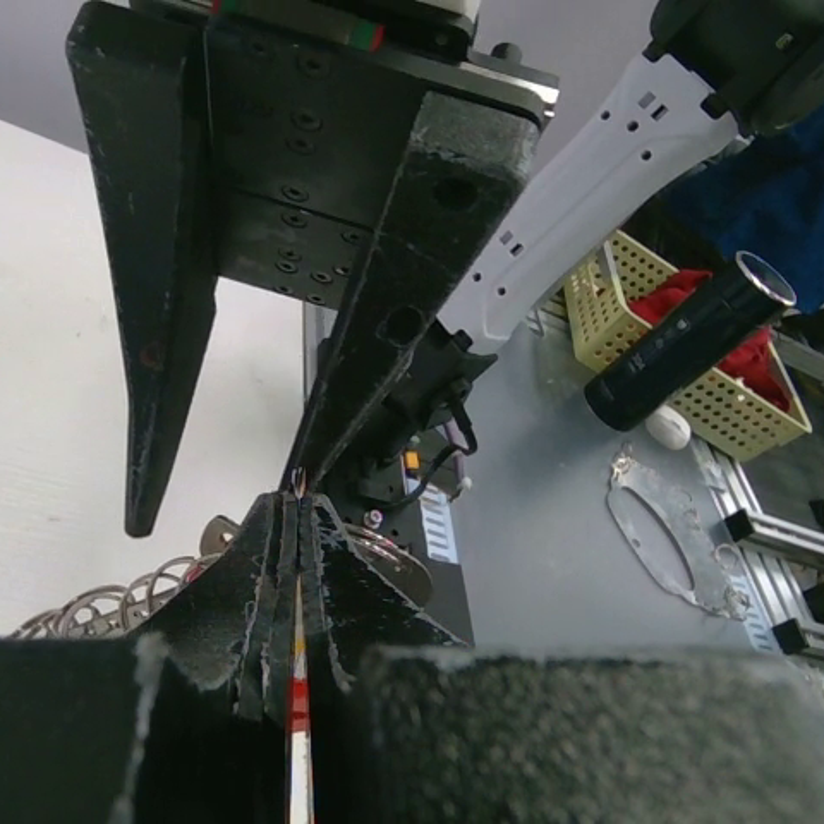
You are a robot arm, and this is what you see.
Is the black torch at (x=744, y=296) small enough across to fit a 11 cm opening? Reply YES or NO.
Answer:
YES
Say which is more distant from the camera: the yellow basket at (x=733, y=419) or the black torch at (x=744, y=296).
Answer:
the yellow basket
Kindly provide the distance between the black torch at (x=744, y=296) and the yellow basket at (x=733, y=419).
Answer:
23.4 cm
